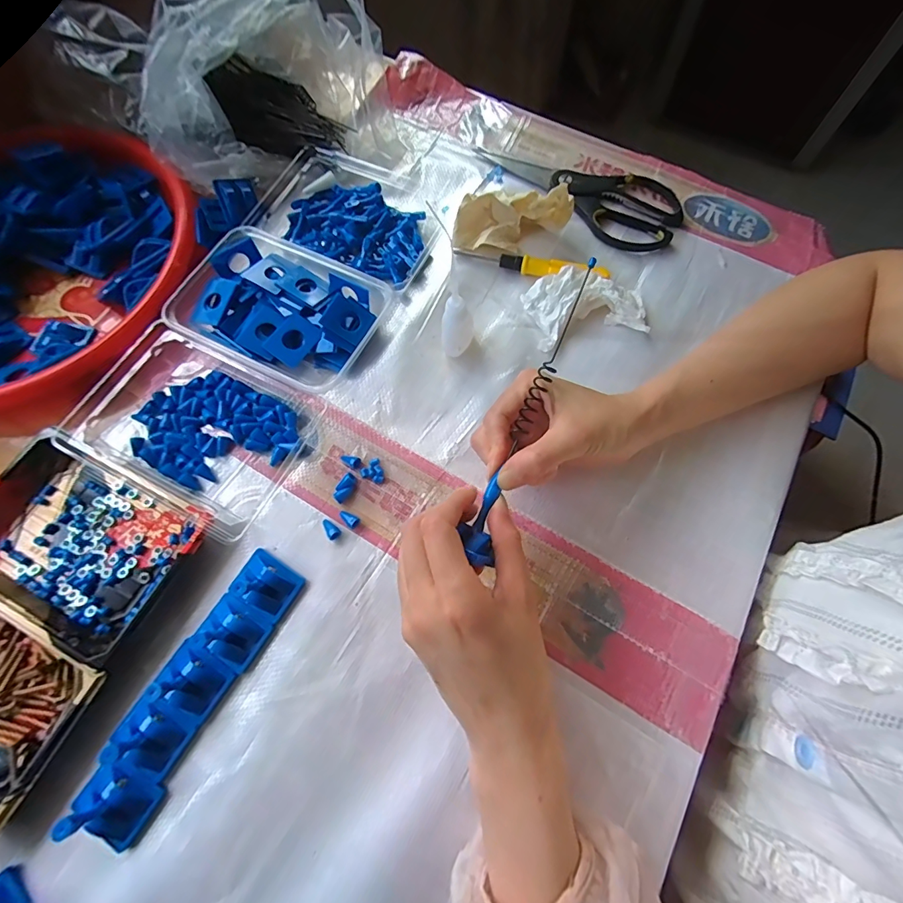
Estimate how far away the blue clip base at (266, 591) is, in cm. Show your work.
Edges: (242, 568), (292, 604)
Real size: about 4.3 cm
Size in the image = sqrt((292 - 242)^2 + (604 - 568)^2) = 62 px
Focal length: about 440 px
Distance = focal length * real size / size in the image = 440 * 4.3 / 62 = 30.5 cm
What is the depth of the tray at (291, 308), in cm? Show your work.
Edges: (197, 267), (363, 351)
Real size: about 16.1 cm
Size in the image = sqrt((363 - 197)^2 + (351 - 267)^2) = 186 px
Distance = focal length * real size / size in the image = 440 * 16.1 / 186 = 38.1 cm
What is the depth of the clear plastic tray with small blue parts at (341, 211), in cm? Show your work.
Edges: (277, 179), (431, 249)
Real size: about 16.4 cm
Size in the image = sqrt((431 - 277)^2 + (249 - 179)^2) = 169 px
Distance = focal length * real size / size in the image = 440 * 16.4 / 169 = 42.7 cm
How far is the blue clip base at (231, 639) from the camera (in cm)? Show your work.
Edges: (252, 606), (216, 656)
Real size: about 4.2 cm
Size in the image = sqrt((252 - 216)^2 + (656 - 606)^2) = 62 px
Distance = focal length * real size / size in the image = 440 * 4.2 / 62 = 29.8 cm
